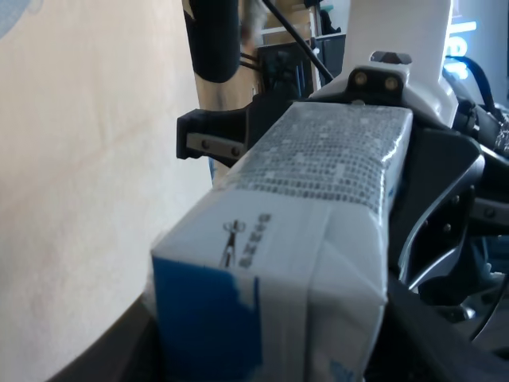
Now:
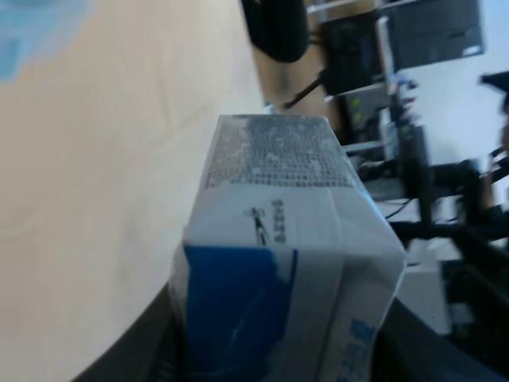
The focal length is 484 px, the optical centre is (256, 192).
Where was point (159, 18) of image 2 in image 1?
[98, 25]
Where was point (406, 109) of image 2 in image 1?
hidden
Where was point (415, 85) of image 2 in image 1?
hidden
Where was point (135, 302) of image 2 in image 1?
[55, 335]
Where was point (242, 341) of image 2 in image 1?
moved
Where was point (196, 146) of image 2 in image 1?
[132, 162]
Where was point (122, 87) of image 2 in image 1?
[54, 94]
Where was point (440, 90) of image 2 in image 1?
hidden
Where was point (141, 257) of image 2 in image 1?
[64, 284]
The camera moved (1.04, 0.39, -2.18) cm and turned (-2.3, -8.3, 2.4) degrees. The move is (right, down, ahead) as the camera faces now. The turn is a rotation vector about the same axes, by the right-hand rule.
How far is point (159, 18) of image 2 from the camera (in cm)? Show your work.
Match in image 1: (98, 25)
Lens distortion: small
With the camera's turn undone = (98, 25) rotated by (2.3, 8.3, -2.4) degrees = (164, 15)
Shift in x = 164 − 159 = 5 px, too small to triangulate
Estimated depth ≈ 48.9 cm
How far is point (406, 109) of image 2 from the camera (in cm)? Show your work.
Match in image 1: hidden, so can't triangulate
Estimated depth ≈ 437.7 cm
